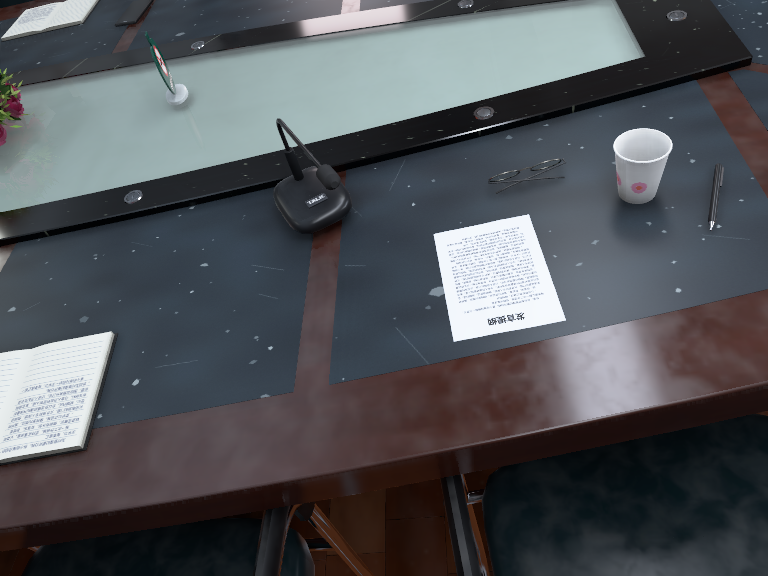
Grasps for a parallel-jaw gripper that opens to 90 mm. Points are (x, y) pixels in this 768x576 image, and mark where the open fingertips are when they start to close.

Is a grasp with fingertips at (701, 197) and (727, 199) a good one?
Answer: Yes

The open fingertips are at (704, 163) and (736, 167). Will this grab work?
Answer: No

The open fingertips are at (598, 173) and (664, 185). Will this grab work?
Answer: No

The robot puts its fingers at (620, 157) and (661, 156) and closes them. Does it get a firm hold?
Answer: No

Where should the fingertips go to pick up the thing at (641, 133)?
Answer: [[607, 161], [674, 163]]

